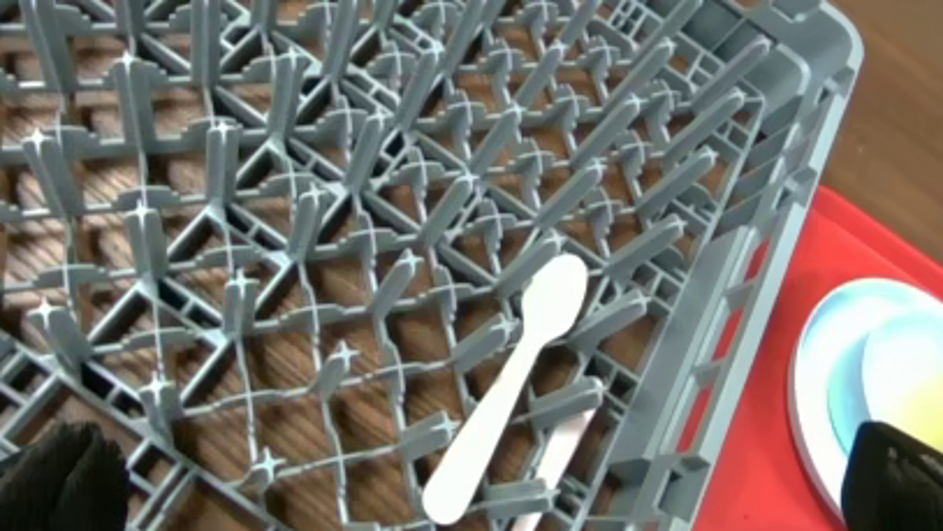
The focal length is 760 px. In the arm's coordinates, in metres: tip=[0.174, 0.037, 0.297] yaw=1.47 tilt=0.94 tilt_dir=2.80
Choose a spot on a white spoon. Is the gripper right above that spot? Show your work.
White spoon: at (554, 297)
Spot straight below the gripper: (287, 528)
Error right in the picture ≈ 0.126 m
Error up in the picture ≈ 0.117 m
Picture right, in the arm's axes = (cos(yaw), sin(yaw)) = (cos(1.47), sin(1.47)) = (0.101, 0.995)
Picture up, in the arm's axes = (-sin(yaw), cos(yaw)) = (-0.995, 0.101)
Move = error right × picture right + error up × picture up = 0.126 × (0.101, 0.995) + 0.117 × (-0.995, 0.101) = (-0.104, 0.137) m
Target = tip + move = (0.174, 0.037) + (-0.104, 0.137) = (0.070, 0.174) m
Length of the move = √((-0.104)² + 0.137²) = 0.172 m
Lined up (within 0.02 m)? 0.172 ≥ 0.02, so no
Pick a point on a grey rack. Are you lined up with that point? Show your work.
Grey rack: at (193, 82)
Spot straight below the gripper: (287, 528)
Error right in the picture ≈ -0.079 m
Error up in the picture ≈ 0.229 m
Picture right, in the arm's axes = (cos(yaw), sin(yaw)) = (cos(1.47), sin(1.47)) = (0.101, 0.995)
Picture up, in the arm's axes = (-sin(yaw), cos(yaw)) = (-0.995, 0.101)
Move = error right × picture right + error up × picture up = -0.079 × (0.101, 0.995) + 0.229 × (-0.995, 0.101) = (-0.236, -0.055) m
Target = tip + move = (0.174, 0.037) + (-0.236, -0.055) = (-0.062, -0.018) m
Length of the move = √((-0.236)² + (-0.055)²) = 0.242 m
Lined up (within 0.02 m)? 0.242 ≥ 0.02, so no
